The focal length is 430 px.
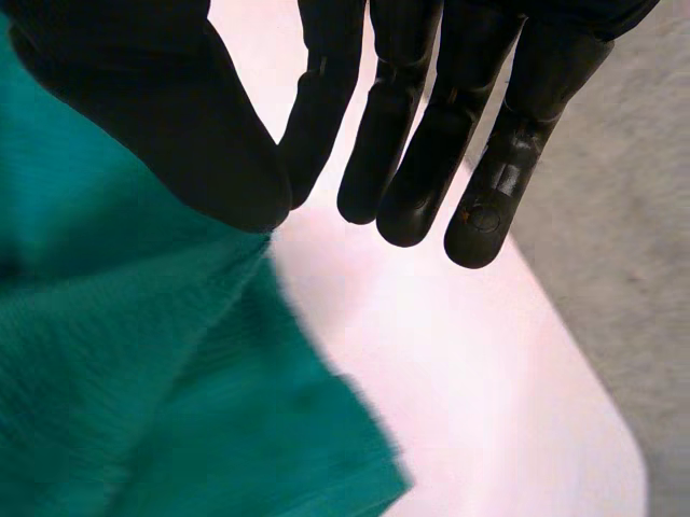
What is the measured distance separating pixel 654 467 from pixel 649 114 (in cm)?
50.6

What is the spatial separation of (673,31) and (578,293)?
0.343 m

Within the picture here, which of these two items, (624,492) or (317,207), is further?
(624,492)

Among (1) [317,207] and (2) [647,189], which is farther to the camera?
(2) [647,189]

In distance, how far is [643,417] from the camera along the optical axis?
611 mm

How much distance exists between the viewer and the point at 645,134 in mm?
526

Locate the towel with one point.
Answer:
(141, 400)

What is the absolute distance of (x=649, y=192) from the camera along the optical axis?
0.539m

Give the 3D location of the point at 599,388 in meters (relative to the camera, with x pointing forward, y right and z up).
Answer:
(0.564, 0.347, -0.179)

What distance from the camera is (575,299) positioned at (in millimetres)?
625

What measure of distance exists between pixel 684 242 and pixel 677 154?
4.38 inches

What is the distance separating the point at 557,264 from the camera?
625 millimetres

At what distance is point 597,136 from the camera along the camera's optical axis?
21.85 inches

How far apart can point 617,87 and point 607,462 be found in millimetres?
454

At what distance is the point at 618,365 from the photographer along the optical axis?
2.013ft

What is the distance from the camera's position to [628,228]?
56.2cm

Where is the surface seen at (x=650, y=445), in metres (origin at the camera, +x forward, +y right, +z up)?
(0.612, 0.450, -0.277)

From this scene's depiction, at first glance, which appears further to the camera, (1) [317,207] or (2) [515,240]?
(2) [515,240]
